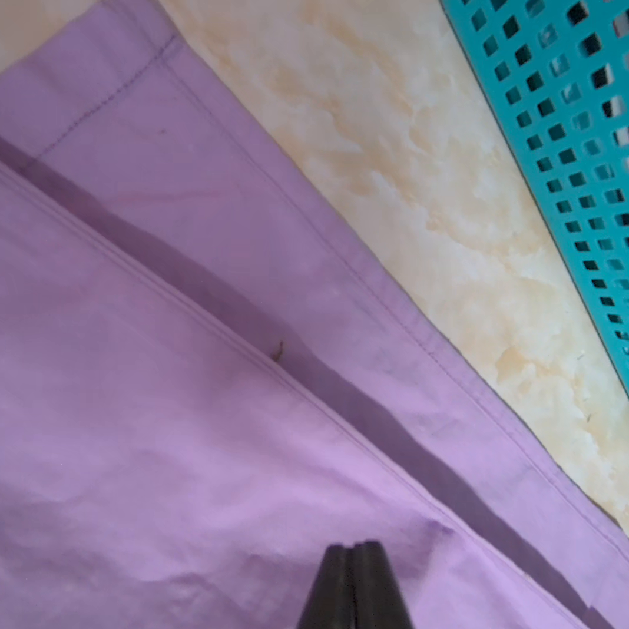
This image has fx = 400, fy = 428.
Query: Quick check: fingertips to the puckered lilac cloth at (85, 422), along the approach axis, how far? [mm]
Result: 35 millimetres
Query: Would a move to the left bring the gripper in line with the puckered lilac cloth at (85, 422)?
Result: Yes
